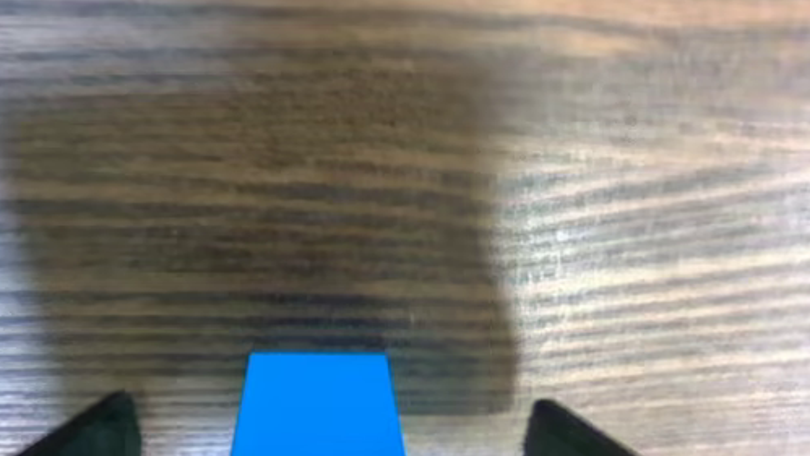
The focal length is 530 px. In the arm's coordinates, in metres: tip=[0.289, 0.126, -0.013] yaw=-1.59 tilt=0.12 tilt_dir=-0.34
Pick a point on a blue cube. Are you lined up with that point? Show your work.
Blue cube: at (318, 408)
Spot straight below the gripper: (331, 426)
Gap right in the picture ≈ -0.002 m
Gap up in the picture ≈ 0.012 m
Picture right, in the arm's axes = (cos(yaw), sin(yaw)) = (cos(-1.59), sin(-1.59)) = (-0.019, -1.000)
Picture up, in the arm's axes = (-sin(yaw), cos(yaw)) = (1.000, -0.019)
Move = gap right × picture right + gap up × picture up = -0.002 × (-0.019, -1.000) + 0.012 × (1.000, -0.019) = (0.012, 0.002) m
Goal = tip + move = (0.289, 0.126) + (0.012, 0.002) = (0.301, 0.128) m
Distance to move = √(0.012² + 0.002²) = 0.012 m
Lined up (within 0.02 m)? 0.012 < 0.02, so yes
